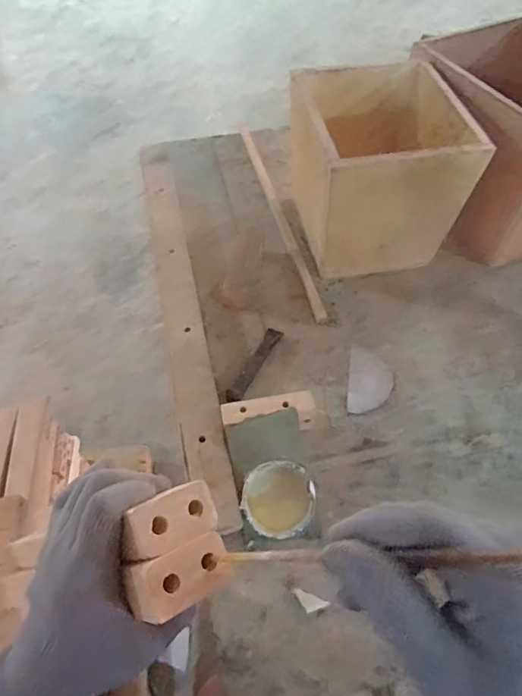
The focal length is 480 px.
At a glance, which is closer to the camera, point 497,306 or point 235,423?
point 235,423

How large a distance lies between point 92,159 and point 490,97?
2.148 metres

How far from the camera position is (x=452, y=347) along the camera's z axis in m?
0.733

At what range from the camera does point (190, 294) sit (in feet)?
2.450

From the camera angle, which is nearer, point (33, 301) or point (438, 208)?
point (438, 208)

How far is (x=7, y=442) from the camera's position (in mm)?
781

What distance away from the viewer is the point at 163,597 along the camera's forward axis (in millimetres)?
243

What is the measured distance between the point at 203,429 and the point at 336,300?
1.060ft

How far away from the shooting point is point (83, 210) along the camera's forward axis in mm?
2249

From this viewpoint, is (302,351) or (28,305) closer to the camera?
(302,351)

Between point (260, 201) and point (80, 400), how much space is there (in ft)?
3.184

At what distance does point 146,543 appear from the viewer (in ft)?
0.829

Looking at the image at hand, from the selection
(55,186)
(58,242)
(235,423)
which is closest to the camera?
(235,423)

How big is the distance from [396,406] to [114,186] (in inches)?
81.14

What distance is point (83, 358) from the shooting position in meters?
1.681

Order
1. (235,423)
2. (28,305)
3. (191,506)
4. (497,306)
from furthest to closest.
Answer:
(28,305)
(497,306)
(235,423)
(191,506)

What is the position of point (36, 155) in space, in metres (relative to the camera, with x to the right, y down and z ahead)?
(-1.130, -0.966, 2.420)

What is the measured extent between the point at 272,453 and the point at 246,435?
3.8 cm

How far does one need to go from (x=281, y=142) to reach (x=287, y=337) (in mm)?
577

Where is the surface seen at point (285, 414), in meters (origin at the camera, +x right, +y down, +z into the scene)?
(0.031, 0.084, 0.607)

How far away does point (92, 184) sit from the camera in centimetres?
232.7

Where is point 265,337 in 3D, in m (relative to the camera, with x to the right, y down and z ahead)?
(0.006, -0.017, 0.729)

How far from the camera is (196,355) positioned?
673mm
